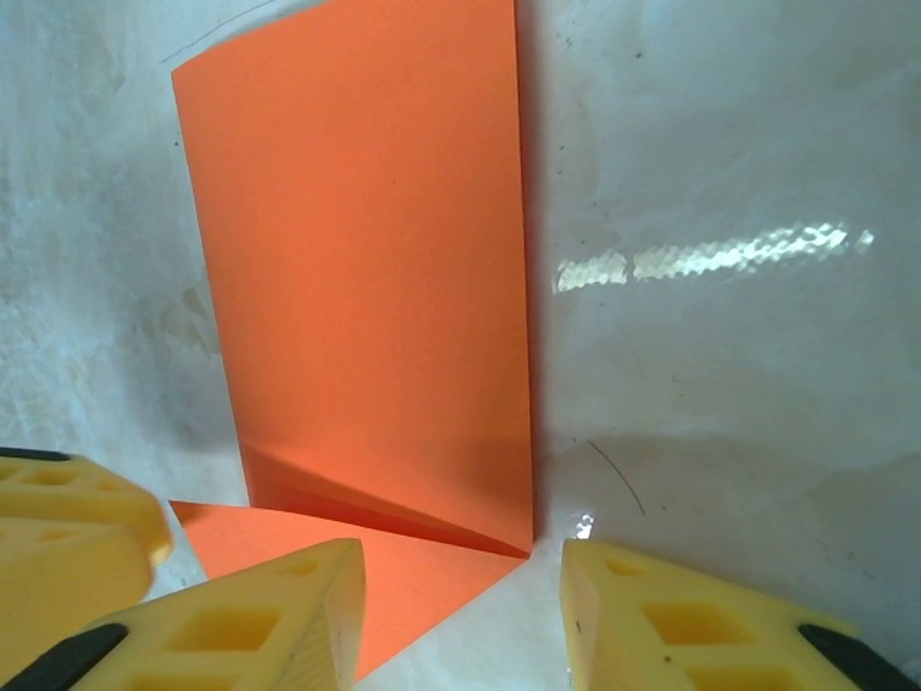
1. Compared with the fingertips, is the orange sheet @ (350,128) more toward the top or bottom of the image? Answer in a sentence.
The orange sheet @ (350,128) is closer to the top edge than the fingertips.
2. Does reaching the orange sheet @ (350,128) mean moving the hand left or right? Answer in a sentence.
The side of the gripper that the orange sheet @ (350,128) is on is the left.
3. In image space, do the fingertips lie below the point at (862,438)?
Yes.
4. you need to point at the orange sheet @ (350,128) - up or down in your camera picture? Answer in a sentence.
In image space, the end effector points at the orange sheet @ (350,128) after moving up.
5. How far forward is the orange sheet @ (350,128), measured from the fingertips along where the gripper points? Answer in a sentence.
Along the gripper's pointing direction, the orange sheet @ (350,128) lies ahead of the fingertips by 1.8 inches.
